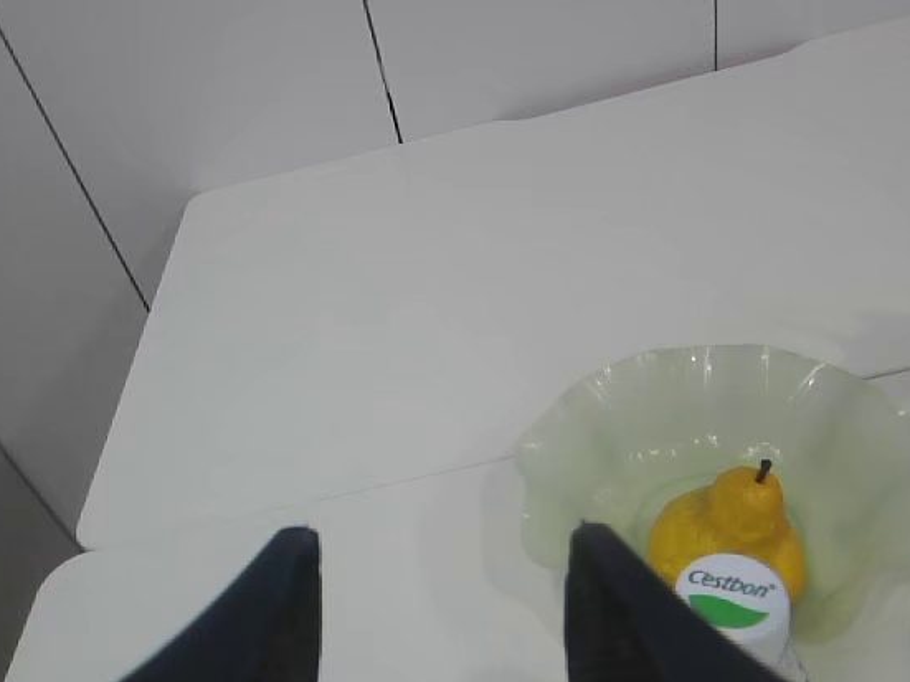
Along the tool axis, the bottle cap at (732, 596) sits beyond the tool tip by 99 mm.
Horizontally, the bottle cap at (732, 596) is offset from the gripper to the right.
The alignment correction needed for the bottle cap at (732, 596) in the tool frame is 87 mm to the right and 75 mm down.
